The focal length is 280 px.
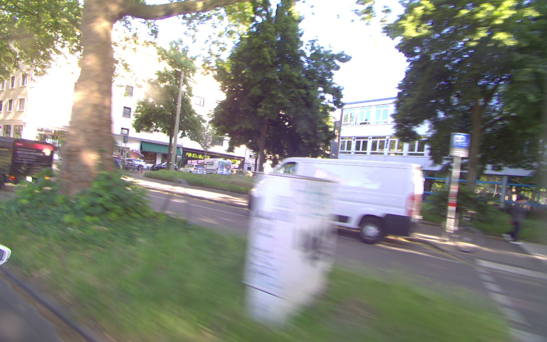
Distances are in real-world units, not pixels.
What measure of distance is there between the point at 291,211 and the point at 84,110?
475 cm

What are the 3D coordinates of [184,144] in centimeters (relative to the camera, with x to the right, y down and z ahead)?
(-1478, -532, 4592)

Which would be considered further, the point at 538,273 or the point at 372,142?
the point at 372,142

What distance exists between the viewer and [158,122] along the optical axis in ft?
93.6

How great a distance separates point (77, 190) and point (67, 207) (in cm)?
37

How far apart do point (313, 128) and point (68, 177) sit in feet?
43.8

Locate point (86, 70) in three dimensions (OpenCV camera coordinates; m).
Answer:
(-3.52, -1.95, 5.25)

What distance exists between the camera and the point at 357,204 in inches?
301

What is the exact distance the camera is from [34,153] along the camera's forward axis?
862 centimetres

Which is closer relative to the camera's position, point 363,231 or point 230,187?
point 363,231

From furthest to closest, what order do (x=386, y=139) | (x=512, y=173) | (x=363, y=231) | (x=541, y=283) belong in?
(x=386, y=139) → (x=512, y=173) → (x=363, y=231) → (x=541, y=283)

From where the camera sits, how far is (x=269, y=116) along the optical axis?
15659 millimetres

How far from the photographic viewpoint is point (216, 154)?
164ft

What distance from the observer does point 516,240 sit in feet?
31.8

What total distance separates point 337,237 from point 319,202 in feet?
16.9

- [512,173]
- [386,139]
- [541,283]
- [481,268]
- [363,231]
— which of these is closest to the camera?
[541,283]

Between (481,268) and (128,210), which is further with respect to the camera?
(481,268)

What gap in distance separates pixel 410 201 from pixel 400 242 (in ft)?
6.27

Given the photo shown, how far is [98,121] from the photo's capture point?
523cm

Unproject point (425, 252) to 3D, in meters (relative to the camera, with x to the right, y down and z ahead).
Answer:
(3.89, 1.83, 7.24)

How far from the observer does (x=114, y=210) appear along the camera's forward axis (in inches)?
193

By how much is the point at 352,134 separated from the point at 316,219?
120 ft

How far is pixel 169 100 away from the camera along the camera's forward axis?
27.7m
